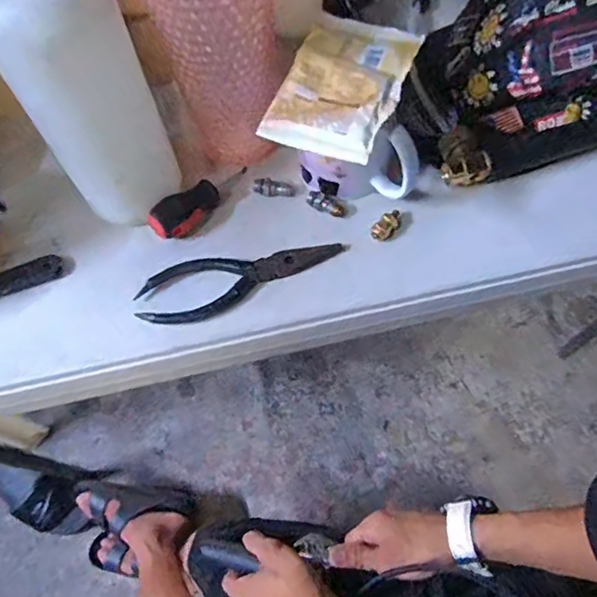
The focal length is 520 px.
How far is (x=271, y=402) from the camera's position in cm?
110.6

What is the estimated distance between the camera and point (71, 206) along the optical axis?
46.5 centimetres

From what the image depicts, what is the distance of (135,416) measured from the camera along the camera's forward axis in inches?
43.82

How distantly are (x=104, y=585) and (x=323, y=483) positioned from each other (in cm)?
46.6

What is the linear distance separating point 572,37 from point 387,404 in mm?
815

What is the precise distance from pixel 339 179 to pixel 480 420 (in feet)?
2.631

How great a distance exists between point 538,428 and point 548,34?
0.858 m

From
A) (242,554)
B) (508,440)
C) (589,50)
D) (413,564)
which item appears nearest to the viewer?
(589,50)

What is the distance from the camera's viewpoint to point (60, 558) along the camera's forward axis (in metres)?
1.010

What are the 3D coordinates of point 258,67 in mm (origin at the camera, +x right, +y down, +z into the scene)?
(-30, -173, 397)

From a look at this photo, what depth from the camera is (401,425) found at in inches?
42.64

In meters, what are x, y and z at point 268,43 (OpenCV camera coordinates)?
(-0.021, -0.183, 0.383)

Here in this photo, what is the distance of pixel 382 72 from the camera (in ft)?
1.263

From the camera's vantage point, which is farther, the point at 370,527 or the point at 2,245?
the point at 370,527

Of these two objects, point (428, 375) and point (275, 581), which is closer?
point (275, 581)

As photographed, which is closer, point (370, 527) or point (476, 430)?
point (370, 527)

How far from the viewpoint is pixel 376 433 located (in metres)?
1.078

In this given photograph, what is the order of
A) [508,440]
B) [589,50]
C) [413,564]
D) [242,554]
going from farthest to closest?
1. [508,440]
2. [242,554]
3. [413,564]
4. [589,50]

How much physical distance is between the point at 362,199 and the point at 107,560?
0.848 meters

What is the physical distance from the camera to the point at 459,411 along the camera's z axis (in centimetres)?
108.6

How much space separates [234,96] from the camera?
1.330ft

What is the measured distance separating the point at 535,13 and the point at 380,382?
811mm

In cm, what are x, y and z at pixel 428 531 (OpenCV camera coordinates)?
(12.2, 21.7, 47.6)
